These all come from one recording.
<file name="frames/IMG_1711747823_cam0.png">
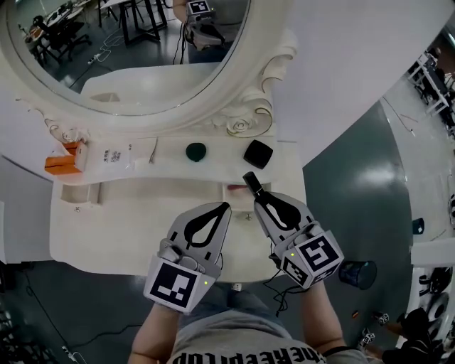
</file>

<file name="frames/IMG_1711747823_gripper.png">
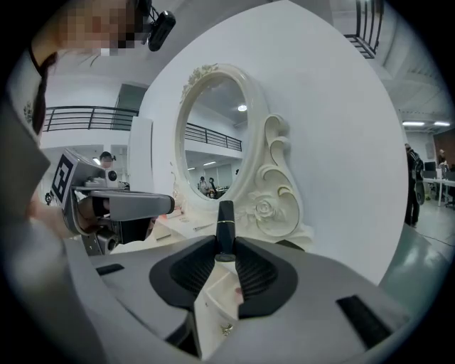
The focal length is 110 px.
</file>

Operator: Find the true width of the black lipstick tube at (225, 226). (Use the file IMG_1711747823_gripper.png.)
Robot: 0.8 in
